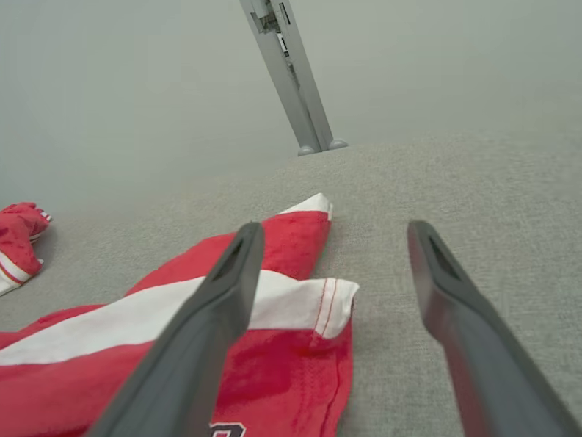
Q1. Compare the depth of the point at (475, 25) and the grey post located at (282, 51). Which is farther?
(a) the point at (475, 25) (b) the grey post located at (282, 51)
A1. (b)

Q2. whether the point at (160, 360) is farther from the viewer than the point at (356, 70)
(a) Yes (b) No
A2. (b)

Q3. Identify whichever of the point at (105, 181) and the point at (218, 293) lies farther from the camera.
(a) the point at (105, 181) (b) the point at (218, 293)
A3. (a)

